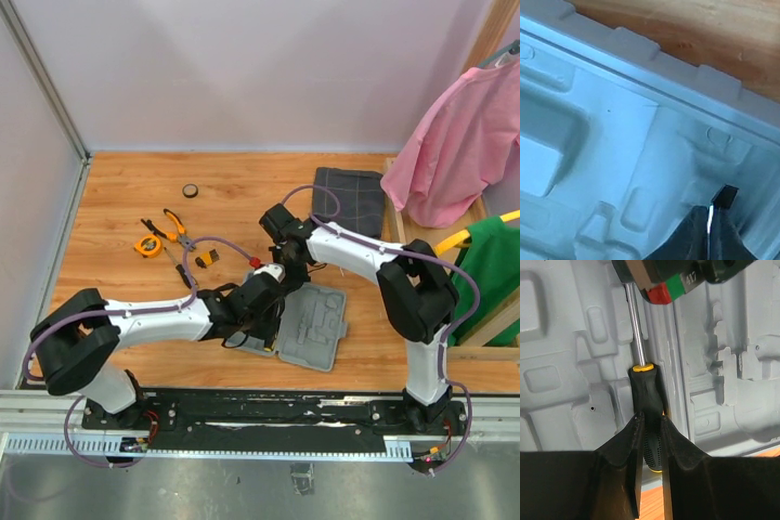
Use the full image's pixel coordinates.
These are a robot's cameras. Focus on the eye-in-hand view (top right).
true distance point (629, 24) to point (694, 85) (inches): 1
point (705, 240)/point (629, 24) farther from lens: point (629, 24)
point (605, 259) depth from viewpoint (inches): 7
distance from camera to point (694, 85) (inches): 5
